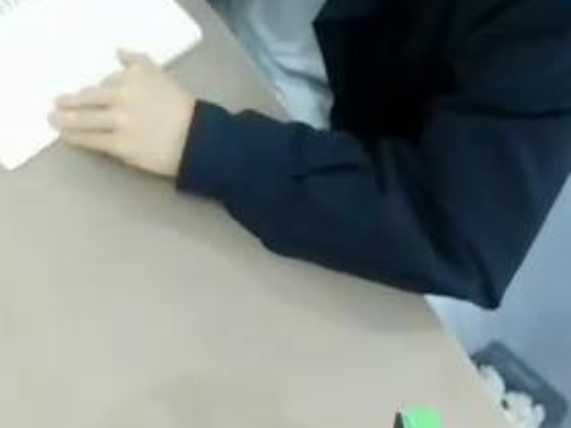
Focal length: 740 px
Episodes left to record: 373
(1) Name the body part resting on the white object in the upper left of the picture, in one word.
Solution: Hand
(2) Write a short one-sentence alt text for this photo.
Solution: A person in a dark long-sleeved top sits at a beige table with an arm stretched across it.
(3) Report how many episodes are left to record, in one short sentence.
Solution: There are 373 episodes left to record.
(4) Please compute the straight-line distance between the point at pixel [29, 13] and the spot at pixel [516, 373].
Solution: roughly 1.204 m
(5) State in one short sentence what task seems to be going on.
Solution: A person seems to be holding or moving a white, paper-like object on a table.
